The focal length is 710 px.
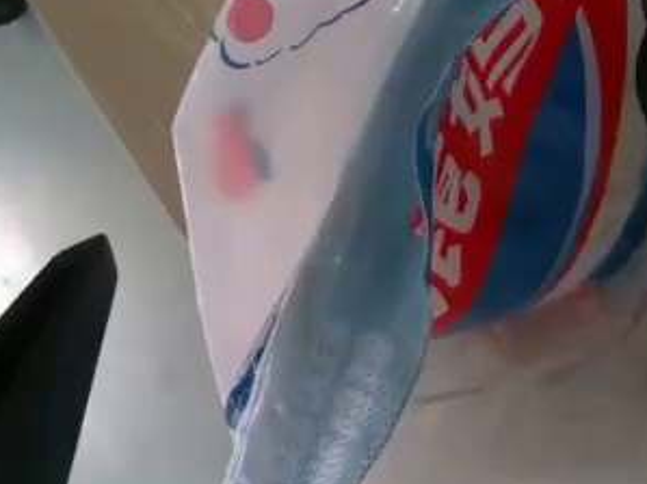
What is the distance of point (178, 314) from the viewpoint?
140.9 cm

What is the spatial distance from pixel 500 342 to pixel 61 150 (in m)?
1.577

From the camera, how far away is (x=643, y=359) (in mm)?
208

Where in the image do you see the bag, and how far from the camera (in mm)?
(291, 37), 171 mm

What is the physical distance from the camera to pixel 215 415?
4.380 feet

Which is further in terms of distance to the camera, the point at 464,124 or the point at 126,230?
the point at 126,230

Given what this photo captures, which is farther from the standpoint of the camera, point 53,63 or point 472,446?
point 53,63

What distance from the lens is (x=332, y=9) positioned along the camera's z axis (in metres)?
0.169

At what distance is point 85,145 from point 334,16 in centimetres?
153.3

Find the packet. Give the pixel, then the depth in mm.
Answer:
[507,189], 163 mm

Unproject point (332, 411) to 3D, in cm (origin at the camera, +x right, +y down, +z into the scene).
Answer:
(0.1, 2.5, 10.3)

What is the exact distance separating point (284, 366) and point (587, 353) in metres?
0.145

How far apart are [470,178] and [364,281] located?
6.8cm

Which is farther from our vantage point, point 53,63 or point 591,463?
point 53,63

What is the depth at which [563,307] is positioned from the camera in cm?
22.5

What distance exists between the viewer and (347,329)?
99 millimetres

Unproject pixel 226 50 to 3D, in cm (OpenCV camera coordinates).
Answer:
(-2.2, -4.4, 16.8)

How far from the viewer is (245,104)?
0.600 feet

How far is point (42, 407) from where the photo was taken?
3.64 inches
